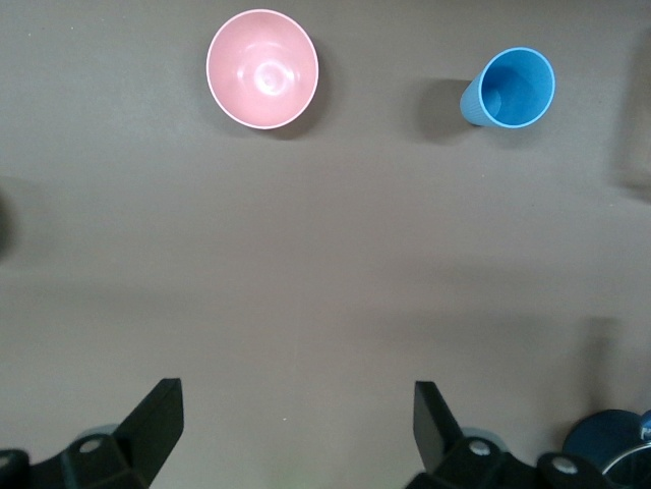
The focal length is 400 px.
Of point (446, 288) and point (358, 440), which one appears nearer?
point (446, 288)

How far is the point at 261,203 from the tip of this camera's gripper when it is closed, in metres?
0.415

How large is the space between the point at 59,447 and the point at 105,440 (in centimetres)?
69.8

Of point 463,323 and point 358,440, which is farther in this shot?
point 358,440

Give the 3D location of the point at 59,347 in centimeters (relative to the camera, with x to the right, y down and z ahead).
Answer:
(-41.3, 15.6, 59.9)

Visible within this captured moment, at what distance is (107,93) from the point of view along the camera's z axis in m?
0.527

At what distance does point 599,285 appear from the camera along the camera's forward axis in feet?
1.871

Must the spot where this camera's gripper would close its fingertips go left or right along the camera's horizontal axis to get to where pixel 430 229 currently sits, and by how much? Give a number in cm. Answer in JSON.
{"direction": "right", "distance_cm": 15.6}

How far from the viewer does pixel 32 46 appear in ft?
1.696

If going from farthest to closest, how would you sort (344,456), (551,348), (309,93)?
(344,456) → (551,348) → (309,93)

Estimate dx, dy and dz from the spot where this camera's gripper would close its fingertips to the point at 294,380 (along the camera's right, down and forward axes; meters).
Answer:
(-0.041, 0.147, 0.441)

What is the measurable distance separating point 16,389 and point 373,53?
735 millimetres

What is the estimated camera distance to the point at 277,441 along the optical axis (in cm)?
62.6

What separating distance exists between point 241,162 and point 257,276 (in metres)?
0.163

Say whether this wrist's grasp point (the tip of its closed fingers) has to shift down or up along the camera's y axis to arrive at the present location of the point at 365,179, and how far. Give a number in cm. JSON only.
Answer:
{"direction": "up", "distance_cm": 15.1}

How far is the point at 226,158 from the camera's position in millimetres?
542

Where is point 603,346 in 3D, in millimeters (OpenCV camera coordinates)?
(416, 152, 589)

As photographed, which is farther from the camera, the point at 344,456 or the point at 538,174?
the point at 344,456

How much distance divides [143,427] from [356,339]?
0.491 meters

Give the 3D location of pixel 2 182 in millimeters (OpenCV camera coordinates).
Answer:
(-460, -89, 551)

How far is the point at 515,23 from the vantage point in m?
0.505

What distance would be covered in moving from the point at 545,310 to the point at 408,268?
21.6 cm

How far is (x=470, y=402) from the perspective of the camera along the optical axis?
60.9 centimetres

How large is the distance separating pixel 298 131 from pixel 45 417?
23.60 inches

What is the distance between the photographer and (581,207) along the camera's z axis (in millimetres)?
549

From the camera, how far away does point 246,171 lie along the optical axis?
1.789ft

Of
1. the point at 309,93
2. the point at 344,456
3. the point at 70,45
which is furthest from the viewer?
the point at 344,456
